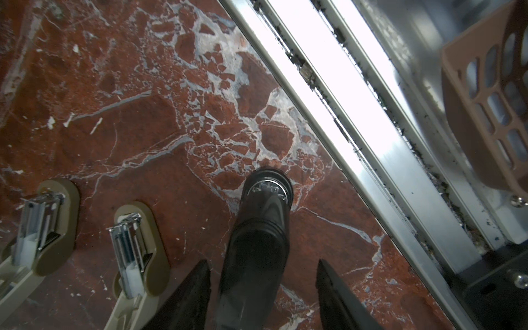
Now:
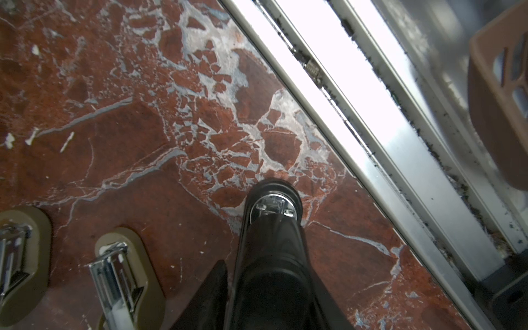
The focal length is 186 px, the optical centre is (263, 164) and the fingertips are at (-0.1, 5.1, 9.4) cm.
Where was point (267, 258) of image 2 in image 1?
[253, 219]
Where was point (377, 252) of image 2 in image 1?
[360, 239]
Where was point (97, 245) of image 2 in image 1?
[116, 215]
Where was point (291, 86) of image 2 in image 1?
[286, 85]
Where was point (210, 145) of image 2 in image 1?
[214, 134]
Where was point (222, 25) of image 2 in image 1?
[228, 31]
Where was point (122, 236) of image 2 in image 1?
[137, 208]
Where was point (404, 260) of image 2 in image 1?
[385, 249]
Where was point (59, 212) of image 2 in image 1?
[86, 185]
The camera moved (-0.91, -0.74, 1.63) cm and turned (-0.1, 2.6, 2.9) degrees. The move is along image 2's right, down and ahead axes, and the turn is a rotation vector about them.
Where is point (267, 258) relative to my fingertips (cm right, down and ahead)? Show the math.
Match in image 1: (253, 219)
Lens distortion: small
With the camera's turn undone = (253, 219) rotated by (0.1, -2.6, -2.9) degrees = (247, 219)
Shift in y = 219 − 258 = -39 px
Pixels from centre = 219 − 164 = 55 px
Depth = (focal length × move down − pixels from centre × move ahead) / shift = (186 × (-0.74) − 55 × 1.63) / (-39) = (-137.64 − 89.65) / (-39) = -227.29 / (-39) = 5.8 cm
Right of the camera ≈ 0.1 cm
Down from the camera ≈ 2.8 cm
Offset = (right, down, depth) − fingertips = (0.1, 2.8, 5.8) − (-0.1, 5.1, 9.4) = (0.2, -2.3, -3.6) cm
If I closed now, would that point be between the fingertips? no
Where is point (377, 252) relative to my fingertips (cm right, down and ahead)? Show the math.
Match in image 1: (360, 239)
Lens distortion: small
With the camera's turn undone = (360, 239) rotated by (0.1, -2.6, -2.9) degrees = (353, 232)
Shift in x = 353 − 377 = -24 px
Pixels from centre = 353 − 263 = 90 px
Depth = (focal length × move right − pixels from centre × move ahead) / shift = (186 × (-0.91) − 90 × 1.63) / (-24) = (-169.26 − 146.7) / (-24) = -315.96 / (-24) = 13.2 cm
Right of the camera ≈ 8.1 cm
Down from the camera ≈ 5.9 cm
Offset = (right, down, depth) − fingertips = (8.1, 5.9, 13.2) − (-0.1, 5.1, 9.4) = (8.2, 0.8, 3.8) cm
If I closed now, would that point be between the fingertips? no
